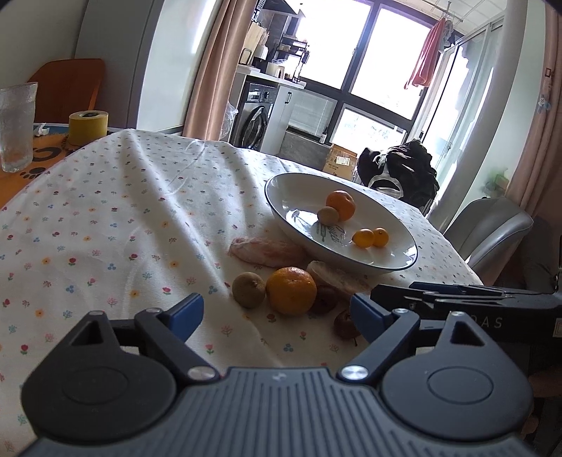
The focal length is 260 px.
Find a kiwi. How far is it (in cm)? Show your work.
Position in the image: (248, 288)
Edges: (248, 272), (248, 308)
Span in pixels = 308 - 272 = 36 px
Real span ≈ 2.8 cm
Depth = focal length · real span / span in pixels = 260 · 2.8 / 36 = 20.2 cm
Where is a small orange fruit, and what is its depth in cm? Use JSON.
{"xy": [381, 235], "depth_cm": 32.7}
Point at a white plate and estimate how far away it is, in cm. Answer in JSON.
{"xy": [295, 195], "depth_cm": 35.4}
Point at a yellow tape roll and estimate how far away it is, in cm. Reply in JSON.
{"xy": [86, 126], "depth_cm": 33.3}
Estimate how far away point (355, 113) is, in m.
2.549
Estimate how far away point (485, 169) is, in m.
1.012
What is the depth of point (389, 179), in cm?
118.6
